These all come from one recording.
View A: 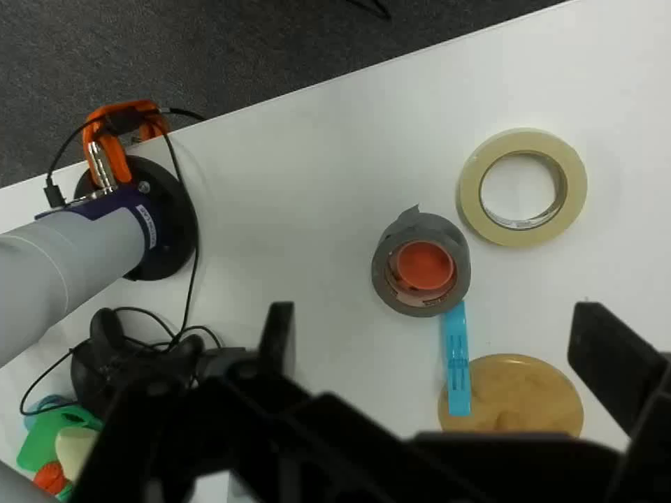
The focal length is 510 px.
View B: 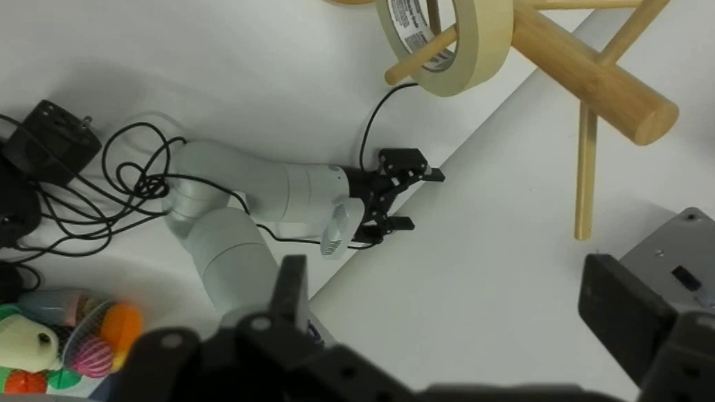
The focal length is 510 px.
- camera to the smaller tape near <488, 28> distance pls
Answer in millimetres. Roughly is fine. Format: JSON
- {"result_mm": 282}
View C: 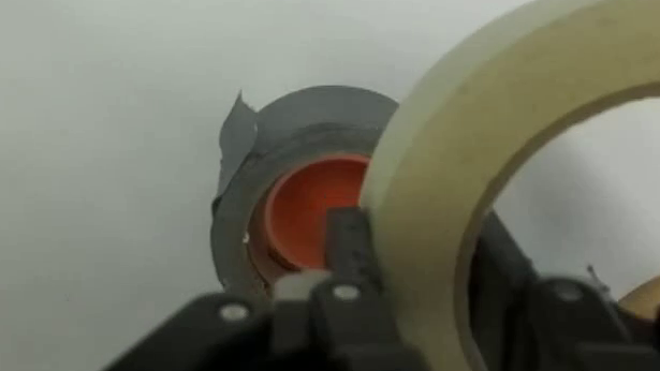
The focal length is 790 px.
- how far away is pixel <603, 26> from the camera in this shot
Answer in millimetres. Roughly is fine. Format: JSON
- {"result_mm": 141}
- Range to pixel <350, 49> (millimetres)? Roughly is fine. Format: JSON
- {"result_mm": 335}
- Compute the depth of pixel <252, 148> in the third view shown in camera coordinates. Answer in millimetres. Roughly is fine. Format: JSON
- {"result_mm": 308}
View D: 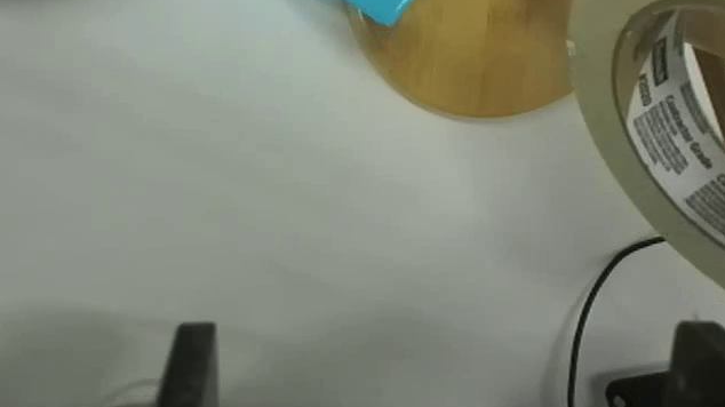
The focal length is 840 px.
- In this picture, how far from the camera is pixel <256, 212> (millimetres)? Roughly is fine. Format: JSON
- {"result_mm": 409}
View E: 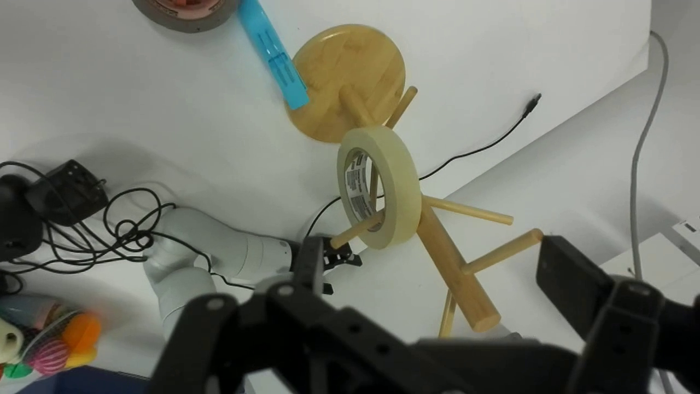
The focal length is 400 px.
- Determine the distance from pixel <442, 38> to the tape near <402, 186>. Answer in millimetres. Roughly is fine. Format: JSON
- {"result_mm": 292}
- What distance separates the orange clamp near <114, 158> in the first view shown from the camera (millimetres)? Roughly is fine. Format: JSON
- {"result_mm": 591}
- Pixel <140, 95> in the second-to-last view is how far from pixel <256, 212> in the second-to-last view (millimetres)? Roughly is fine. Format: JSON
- {"result_mm": 83}
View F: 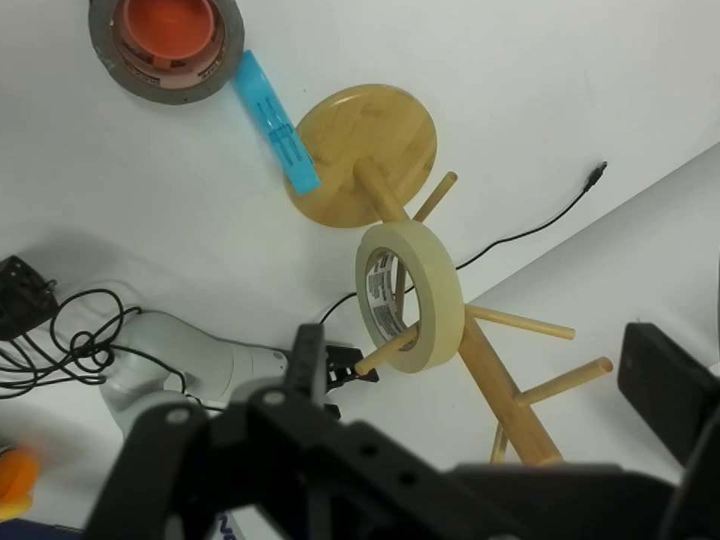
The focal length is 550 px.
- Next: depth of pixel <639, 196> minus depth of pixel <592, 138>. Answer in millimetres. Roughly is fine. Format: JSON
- {"result_mm": 130}
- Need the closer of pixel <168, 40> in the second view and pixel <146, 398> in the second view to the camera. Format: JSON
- {"result": "pixel <146, 398> in the second view"}
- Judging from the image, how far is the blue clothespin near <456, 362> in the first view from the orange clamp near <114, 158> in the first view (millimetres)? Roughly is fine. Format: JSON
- {"result_mm": 451}
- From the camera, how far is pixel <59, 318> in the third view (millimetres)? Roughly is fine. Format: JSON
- {"result_mm": 373}
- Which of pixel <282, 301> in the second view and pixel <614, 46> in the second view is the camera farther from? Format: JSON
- {"result": "pixel <614, 46> in the second view"}
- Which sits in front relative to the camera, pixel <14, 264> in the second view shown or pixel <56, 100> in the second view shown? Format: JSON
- {"result": "pixel <56, 100> in the second view shown"}
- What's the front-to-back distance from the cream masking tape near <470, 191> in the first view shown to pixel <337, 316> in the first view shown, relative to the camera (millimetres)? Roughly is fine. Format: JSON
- {"result_mm": 100}
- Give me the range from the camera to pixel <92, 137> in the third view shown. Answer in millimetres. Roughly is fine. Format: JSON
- {"result_mm": 341}
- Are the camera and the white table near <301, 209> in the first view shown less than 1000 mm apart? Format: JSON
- {"result": true}
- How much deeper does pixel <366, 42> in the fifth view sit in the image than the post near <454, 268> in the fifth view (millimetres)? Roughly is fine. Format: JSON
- {"result_mm": 159}
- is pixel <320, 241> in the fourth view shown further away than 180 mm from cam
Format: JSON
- {"result": true}
